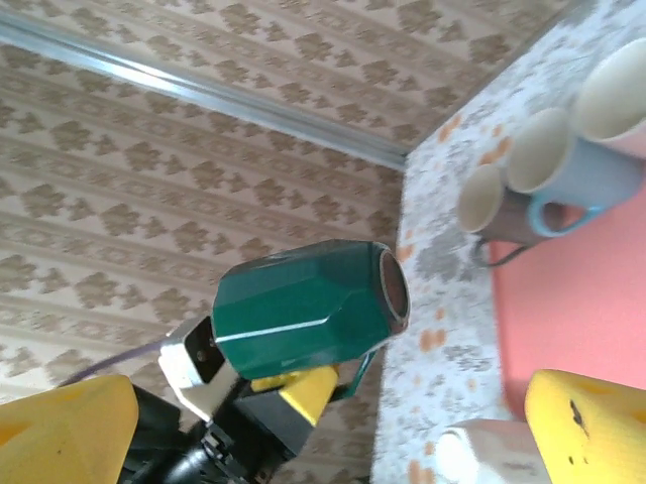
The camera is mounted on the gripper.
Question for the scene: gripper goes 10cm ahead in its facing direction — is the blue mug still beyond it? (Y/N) Y.
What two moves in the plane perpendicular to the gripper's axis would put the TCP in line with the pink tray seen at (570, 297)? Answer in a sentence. Aligning the claw with the pink tray seen at (570, 297) in the tool frame takes 26.1cm to the right and 15.8cm down.
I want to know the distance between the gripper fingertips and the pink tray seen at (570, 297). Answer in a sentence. Distance from the claw tips to the pink tray is estimated at 41.3cm.
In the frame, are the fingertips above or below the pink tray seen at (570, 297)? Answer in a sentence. In the frame, the fingertips are below the pink tray seen at (570, 297).
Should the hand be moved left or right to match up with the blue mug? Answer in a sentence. The blue mug lies to the gripper's right.
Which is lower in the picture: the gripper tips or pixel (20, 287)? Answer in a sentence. The gripper tips are lower in the picture.
